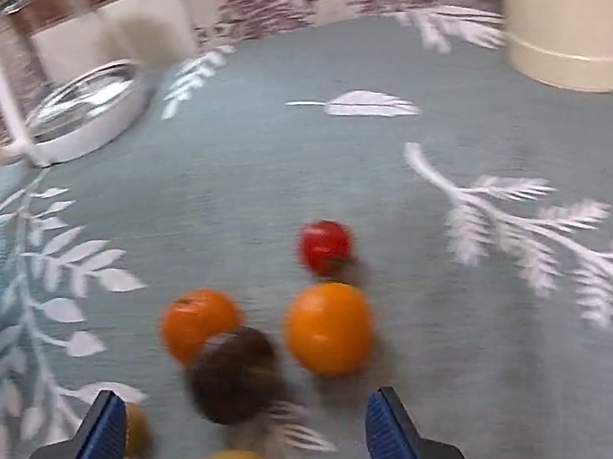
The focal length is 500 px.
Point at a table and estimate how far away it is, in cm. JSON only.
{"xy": [535, 124], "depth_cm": 29.3}
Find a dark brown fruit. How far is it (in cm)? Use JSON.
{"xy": [233, 375], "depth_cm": 19.8}
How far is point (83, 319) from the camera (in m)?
0.30
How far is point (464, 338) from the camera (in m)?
0.21
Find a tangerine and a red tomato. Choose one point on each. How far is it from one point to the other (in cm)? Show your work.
Tangerine: pixel (199, 322), depth ≈ 22.7 cm
Red tomato: pixel (323, 245), depth ≈ 24.7 cm
Gap in the image plane ≈ 7.0 cm
Depth gap = 24.7 - 22.7 = 2.0 cm
Distance = √(gap in the image plane² + depth gap²) = √(7.0² + 2.0²) = 7.3 cm
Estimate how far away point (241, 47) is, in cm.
53.6
